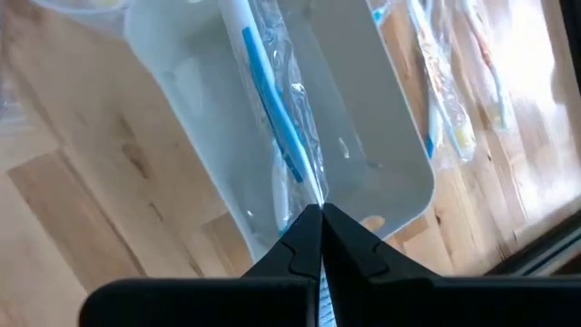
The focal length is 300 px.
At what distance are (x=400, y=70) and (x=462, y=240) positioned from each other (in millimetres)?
199

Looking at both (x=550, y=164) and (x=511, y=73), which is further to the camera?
(x=550, y=164)

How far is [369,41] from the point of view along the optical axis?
0.631ft

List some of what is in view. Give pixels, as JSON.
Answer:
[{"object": "blue toothbrush", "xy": [273, 101]}]

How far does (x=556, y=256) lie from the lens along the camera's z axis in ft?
1.14

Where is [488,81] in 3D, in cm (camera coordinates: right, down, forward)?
(20.1, -8.6, 30.6)

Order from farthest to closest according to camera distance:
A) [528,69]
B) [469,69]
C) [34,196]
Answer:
[528,69] > [469,69] > [34,196]

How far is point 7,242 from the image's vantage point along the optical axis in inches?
8.32

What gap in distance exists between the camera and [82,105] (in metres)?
0.21

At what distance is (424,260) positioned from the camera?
31.1cm

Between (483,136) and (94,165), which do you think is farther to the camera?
(483,136)

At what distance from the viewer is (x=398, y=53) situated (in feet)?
0.92

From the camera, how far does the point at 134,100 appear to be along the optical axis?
0.731 feet

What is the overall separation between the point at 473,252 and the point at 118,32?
405 millimetres

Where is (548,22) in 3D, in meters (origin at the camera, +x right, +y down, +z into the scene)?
(0.284, -0.159, 0.328)

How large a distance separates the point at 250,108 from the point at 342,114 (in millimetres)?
79

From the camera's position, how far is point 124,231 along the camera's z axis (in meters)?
0.23

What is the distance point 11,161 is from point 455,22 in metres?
0.39
